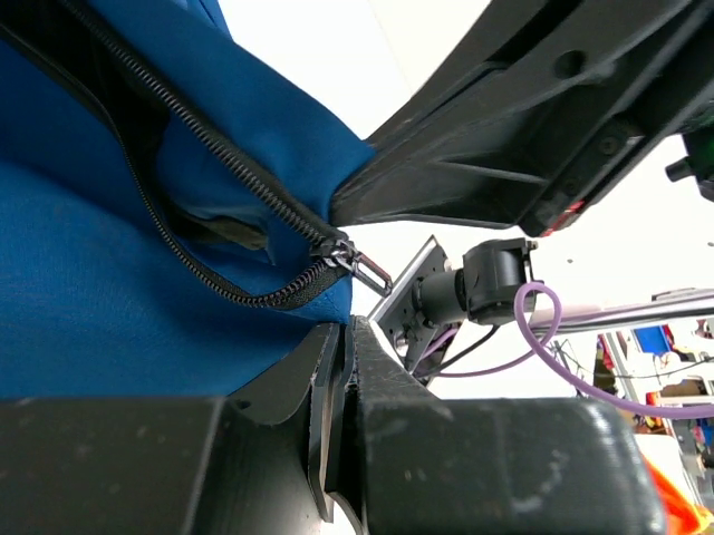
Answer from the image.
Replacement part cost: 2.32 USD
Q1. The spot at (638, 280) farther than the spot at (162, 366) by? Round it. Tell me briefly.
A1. Roughly 51 centimetres farther from the camera.

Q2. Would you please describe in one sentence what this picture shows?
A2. A close-up wrist-camera view shows a blue fabric item with a partly open black zipper held near black gripper jaws, with another robotic arm part, a purple cable and a cluttered area in the background.

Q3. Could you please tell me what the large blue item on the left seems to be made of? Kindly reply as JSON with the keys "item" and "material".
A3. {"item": "large blue item", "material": "fabric"}

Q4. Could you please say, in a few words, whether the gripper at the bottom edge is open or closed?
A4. Closed, or nearly so

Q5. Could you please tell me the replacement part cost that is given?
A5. 2.32 USD

